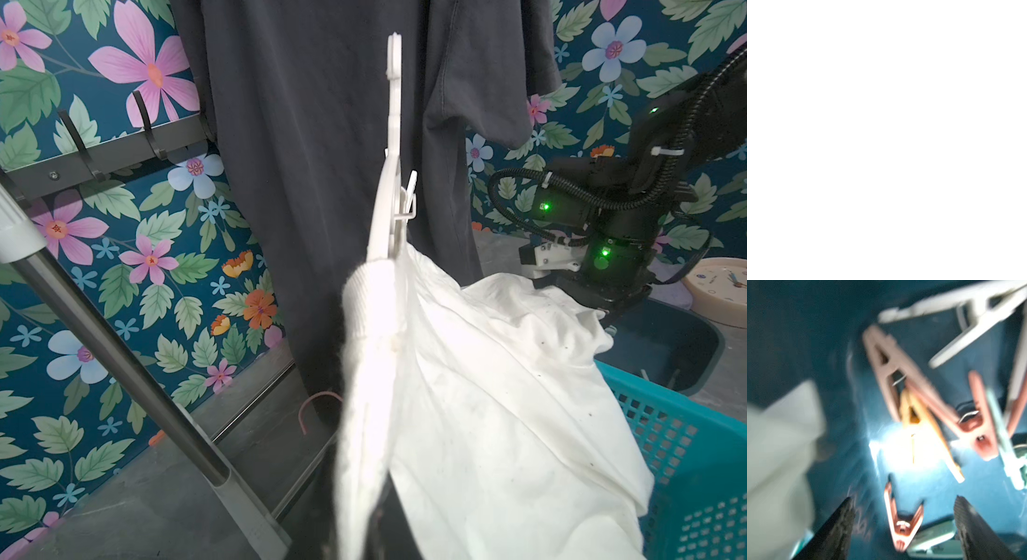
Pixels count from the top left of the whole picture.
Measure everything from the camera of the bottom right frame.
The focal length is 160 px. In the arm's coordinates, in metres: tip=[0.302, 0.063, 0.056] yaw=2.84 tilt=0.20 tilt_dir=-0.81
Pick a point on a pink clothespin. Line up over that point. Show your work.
Pink clothespin: pixel (903, 524)
Spot straight below the gripper: (910, 462)
Gap right in the picture ≈ -0.005 m
Gap up in the picture ≈ -0.068 m
Picture right, in the arm's axes = (cos(yaw), sin(yaw)) = (cos(2.84), sin(2.84)) = (-0.955, 0.297)
Picture up, in the arm's axes = (-sin(yaw), cos(yaw)) = (-0.297, -0.955)
Move = gap right · picture right + gap up · picture up = -0.005 · (-0.955, 0.297) + (-0.068) · (-0.297, -0.955) = (0.025, 0.063) m
New position = tip + move = (0.302, 0.063) + (0.025, 0.063) = (0.327, 0.126) m
Distance to move = √(0.025² + 0.063²) = 0.068 m
Lined up to begin with (within 0.02 m)? 0.068 ≥ 0.02, so no
